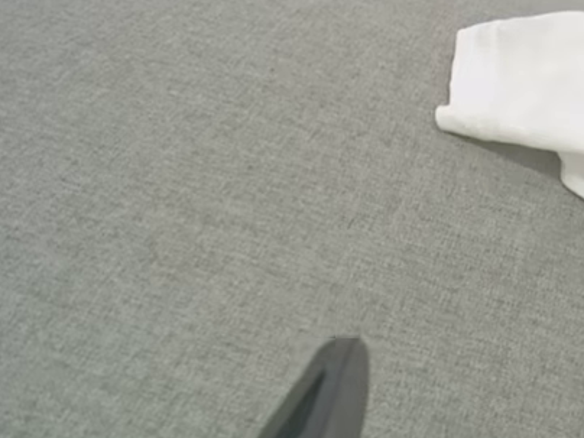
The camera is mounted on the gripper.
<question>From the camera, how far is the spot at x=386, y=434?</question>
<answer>17.0 centimeters</answer>
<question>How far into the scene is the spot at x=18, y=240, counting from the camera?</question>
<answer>21.3 centimeters</answer>
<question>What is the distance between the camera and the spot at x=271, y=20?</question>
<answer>29.9 centimeters</answer>
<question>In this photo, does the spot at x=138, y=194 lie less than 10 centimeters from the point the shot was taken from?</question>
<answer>nope</answer>
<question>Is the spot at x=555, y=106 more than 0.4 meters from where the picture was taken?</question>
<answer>nope</answer>
